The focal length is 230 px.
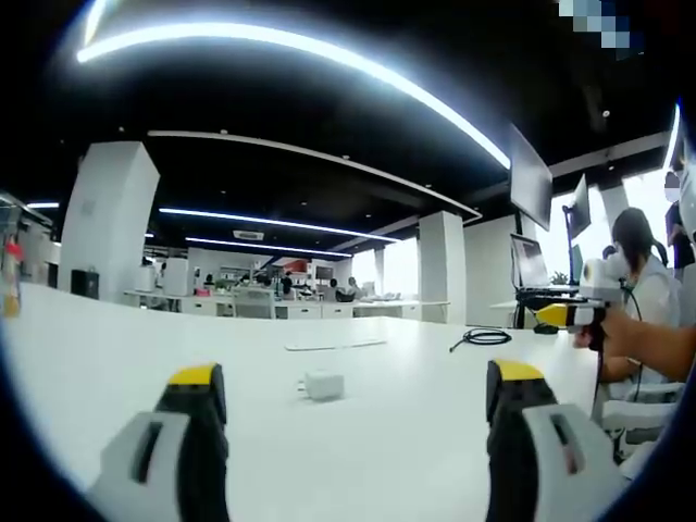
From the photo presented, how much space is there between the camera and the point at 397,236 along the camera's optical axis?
20.240 feet

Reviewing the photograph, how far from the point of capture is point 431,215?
15.848ft

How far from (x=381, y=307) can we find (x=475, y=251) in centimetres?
316.1

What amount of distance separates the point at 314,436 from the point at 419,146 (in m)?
3.35

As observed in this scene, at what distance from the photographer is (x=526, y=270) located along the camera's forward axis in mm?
769

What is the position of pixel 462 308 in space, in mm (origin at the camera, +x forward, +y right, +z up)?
(4277, 2271, -984)

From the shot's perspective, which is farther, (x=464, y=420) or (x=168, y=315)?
(x=168, y=315)

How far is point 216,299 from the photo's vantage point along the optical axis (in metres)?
2.13

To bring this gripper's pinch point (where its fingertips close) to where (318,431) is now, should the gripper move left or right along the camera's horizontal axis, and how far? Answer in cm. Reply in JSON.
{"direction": "left", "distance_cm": 3.4}

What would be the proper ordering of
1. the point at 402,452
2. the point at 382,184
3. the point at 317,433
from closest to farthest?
the point at 402,452 < the point at 317,433 < the point at 382,184

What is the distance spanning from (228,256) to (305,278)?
2.31 meters

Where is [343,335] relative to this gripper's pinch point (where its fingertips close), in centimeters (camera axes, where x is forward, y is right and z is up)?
(64.4, -3.1, -21.0)

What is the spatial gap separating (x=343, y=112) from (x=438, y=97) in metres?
1.12

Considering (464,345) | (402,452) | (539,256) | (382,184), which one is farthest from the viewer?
(382,184)

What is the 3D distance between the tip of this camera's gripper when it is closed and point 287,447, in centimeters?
13.8

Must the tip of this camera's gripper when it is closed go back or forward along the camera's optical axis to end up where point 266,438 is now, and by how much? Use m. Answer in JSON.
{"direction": "forward", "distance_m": 0.036}

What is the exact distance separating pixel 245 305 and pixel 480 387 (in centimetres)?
218.0

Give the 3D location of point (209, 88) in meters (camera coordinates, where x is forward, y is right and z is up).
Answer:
(1.537, -1.519, 1.822)

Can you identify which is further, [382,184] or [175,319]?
[382,184]

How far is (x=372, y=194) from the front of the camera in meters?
4.21

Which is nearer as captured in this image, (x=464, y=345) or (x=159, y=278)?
(x=464, y=345)

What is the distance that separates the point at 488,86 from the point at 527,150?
5.573 feet

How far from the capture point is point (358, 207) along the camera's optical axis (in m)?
4.78

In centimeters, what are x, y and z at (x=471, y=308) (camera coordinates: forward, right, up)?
(483.2, 281.2, -112.9)

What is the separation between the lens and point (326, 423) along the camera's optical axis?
20.7cm

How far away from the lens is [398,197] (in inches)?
170.09

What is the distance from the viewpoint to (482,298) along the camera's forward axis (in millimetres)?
4612
